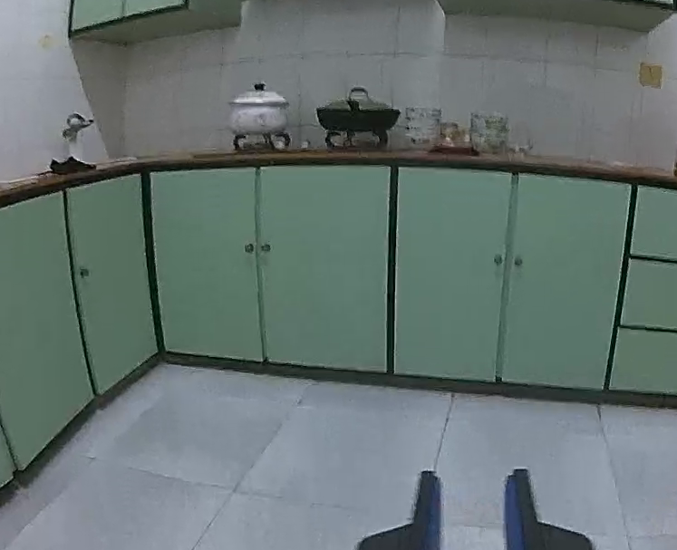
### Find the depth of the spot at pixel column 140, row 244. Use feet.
6.6 ft

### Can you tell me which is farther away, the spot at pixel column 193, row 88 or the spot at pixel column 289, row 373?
the spot at pixel column 193, row 88

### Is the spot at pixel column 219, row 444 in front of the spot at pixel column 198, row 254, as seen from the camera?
yep

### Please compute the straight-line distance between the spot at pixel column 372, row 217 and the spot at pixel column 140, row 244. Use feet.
2.9 ft

